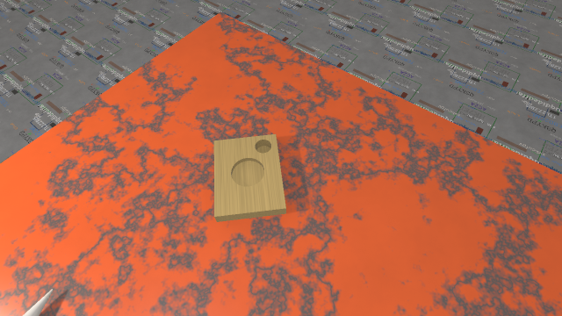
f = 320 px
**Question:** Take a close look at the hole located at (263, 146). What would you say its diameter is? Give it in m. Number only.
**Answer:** 0.020

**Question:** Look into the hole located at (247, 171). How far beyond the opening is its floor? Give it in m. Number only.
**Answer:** 0.006

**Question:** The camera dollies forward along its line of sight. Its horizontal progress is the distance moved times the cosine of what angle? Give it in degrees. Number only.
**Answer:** 57

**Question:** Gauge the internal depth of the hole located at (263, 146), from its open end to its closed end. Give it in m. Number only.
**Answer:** 0.014

